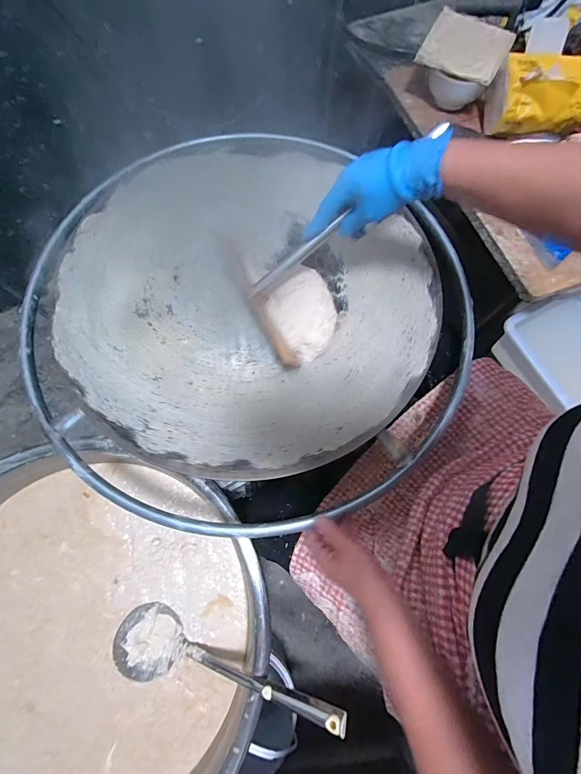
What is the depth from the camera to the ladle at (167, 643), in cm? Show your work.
Opposite edges: (112, 647), (346, 713)
Physical size parallel to the image plane ≈ 36.6 cm
Apparent size = √((346 − 112)² + (713 − 647)²) = 243 px
Focal length ≈ 340 px
Distance = focal length × physical size / apparent size = 340 × 36.6 / 243 = 51.2 cm
